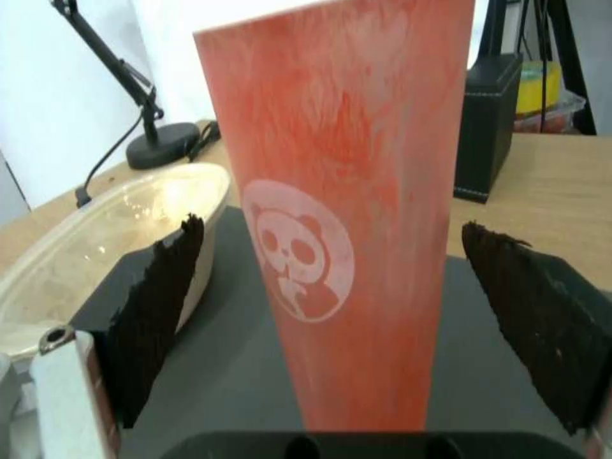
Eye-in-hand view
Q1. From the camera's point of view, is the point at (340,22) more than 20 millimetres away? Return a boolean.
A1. True

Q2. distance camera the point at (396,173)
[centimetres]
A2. 7.1 centimetres.

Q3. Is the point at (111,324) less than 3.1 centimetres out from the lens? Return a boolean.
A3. False

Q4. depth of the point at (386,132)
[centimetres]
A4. 6.7 centimetres.

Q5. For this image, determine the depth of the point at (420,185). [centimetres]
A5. 7.5 centimetres.

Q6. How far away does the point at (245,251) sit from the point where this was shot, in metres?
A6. 0.334 metres.

